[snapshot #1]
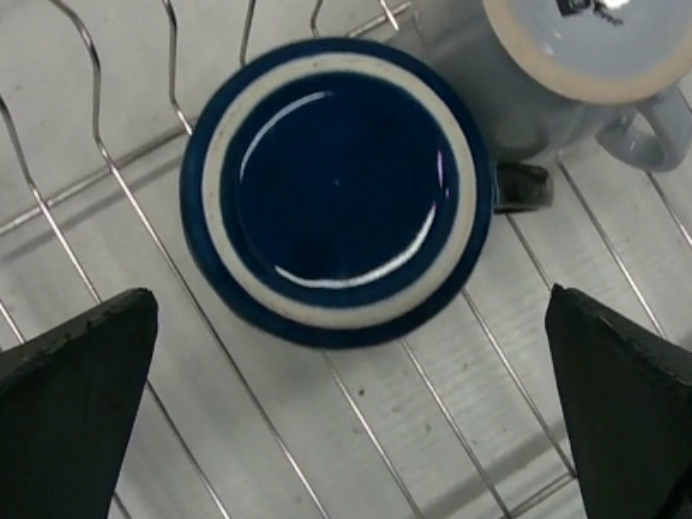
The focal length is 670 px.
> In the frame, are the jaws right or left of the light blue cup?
Left
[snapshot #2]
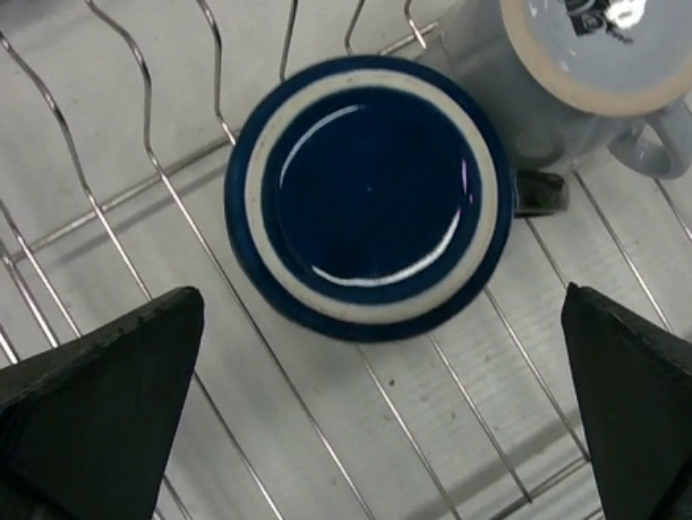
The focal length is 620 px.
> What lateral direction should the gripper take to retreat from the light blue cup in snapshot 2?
Left
